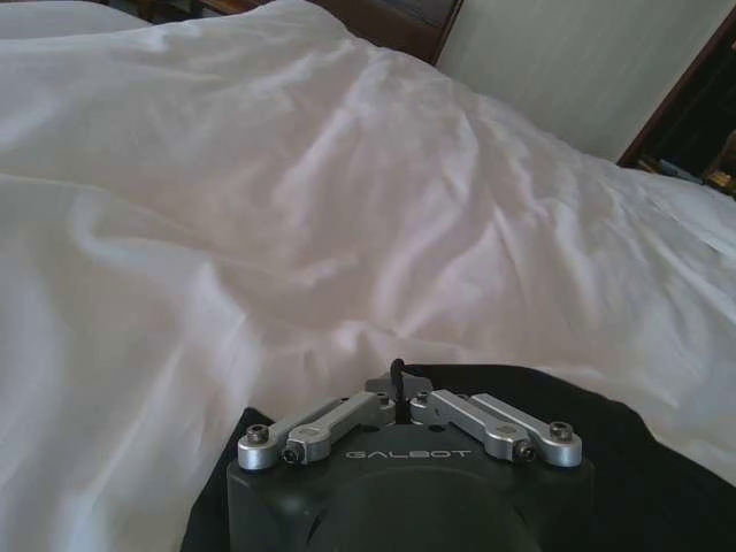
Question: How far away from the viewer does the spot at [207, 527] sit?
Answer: 14.8 cm

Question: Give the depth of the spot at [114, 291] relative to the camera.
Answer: 20.6 cm

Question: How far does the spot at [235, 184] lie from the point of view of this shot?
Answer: 34.2 cm

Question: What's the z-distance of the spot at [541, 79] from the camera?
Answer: 298.4 cm

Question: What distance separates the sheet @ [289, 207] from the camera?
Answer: 34.9 cm

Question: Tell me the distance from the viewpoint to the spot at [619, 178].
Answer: 121.4 cm

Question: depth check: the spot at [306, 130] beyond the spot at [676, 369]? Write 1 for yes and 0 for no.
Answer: 1

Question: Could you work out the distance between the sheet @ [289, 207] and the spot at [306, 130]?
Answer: 16.6 cm

